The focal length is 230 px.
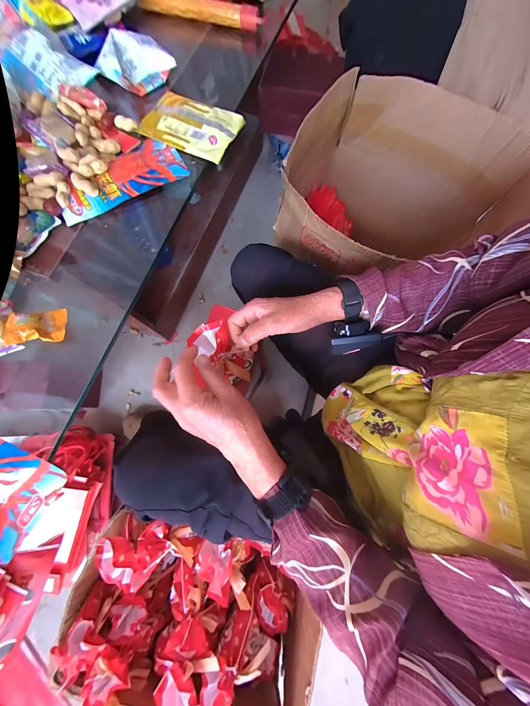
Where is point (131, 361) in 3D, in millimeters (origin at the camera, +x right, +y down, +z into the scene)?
(-444, 27, 758)

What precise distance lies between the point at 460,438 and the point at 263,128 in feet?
3.443

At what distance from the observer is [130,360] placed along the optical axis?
758mm

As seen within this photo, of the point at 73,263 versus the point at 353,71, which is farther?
the point at 353,71

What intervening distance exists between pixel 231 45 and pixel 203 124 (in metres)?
0.229

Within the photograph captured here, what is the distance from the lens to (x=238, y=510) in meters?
0.270

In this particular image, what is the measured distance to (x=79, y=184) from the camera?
32.0 centimetres

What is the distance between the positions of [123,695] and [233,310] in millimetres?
688

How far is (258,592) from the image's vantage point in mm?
511

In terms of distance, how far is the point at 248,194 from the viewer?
0.854 m

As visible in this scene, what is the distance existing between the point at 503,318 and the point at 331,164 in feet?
2.269

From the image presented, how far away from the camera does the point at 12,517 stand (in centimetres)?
25.3

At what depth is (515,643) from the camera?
0.133m

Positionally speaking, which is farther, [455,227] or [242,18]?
[455,227]

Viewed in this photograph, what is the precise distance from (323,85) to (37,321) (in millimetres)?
1024

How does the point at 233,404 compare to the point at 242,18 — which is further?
the point at 242,18

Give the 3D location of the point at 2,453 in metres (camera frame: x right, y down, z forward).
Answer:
(-0.295, 0.114, 0.257)

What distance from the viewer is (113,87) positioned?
0.388m

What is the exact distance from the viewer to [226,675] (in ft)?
1.249

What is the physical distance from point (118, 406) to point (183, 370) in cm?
63.4

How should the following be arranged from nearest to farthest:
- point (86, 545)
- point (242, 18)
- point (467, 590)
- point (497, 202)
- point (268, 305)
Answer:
point (467, 590) → point (268, 305) → point (242, 18) → point (497, 202) → point (86, 545)

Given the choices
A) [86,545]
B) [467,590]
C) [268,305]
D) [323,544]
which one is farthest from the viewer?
[86,545]

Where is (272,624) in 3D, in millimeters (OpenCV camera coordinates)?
(15, 573, 480)
